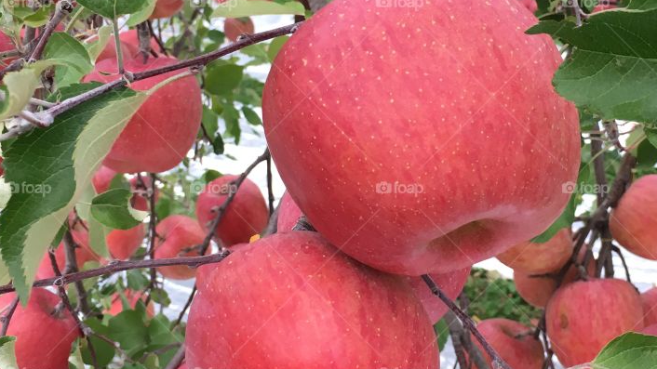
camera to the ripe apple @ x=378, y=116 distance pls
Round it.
The camera is 27 centimeters from the ripe apple @ x=378, y=116.
